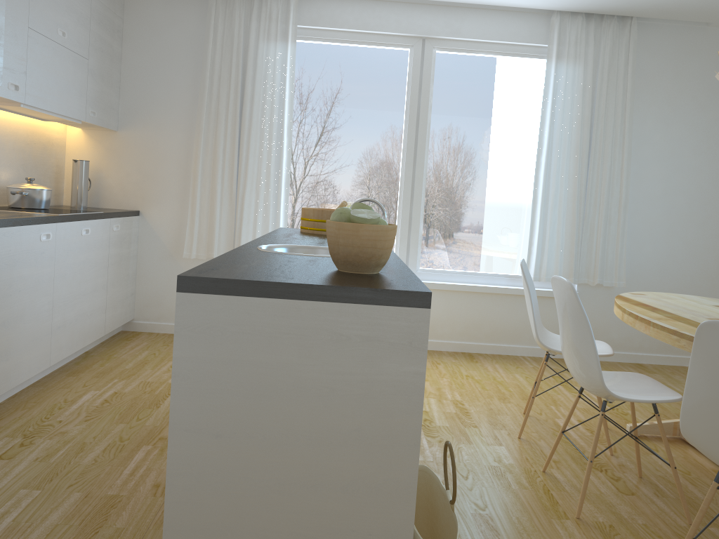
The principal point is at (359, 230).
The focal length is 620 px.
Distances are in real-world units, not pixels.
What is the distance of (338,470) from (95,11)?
3.87 metres

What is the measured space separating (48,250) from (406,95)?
2849 mm

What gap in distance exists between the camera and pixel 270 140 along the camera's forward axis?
4.74 m

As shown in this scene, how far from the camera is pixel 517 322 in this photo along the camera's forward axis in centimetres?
497

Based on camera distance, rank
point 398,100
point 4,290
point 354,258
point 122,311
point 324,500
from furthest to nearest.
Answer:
point 398,100 → point 122,311 → point 4,290 → point 354,258 → point 324,500

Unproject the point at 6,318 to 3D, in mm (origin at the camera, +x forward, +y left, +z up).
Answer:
(2989, 1697, -423)

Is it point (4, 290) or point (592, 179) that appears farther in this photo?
point (592, 179)

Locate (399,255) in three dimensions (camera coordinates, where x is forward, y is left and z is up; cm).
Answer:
(497, -32, -20)

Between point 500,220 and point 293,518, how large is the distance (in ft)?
12.6

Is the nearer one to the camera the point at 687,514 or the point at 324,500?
the point at 324,500

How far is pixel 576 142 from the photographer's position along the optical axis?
4.82 m

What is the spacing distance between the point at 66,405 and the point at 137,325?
1.72 metres

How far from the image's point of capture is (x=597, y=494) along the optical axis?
259cm

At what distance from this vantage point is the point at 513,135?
498cm

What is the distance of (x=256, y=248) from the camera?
2.31m

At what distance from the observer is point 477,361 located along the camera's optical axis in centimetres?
470

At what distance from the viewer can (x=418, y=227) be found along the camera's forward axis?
4965 millimetres

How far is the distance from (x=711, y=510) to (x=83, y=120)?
4129 millimetres

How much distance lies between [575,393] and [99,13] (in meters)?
4.11

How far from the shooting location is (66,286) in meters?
3.62

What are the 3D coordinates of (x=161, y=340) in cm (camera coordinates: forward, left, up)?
(467, 149, -82)

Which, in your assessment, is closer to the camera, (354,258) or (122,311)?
(354,258)

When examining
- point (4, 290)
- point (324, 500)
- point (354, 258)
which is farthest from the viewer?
point (4, 290)
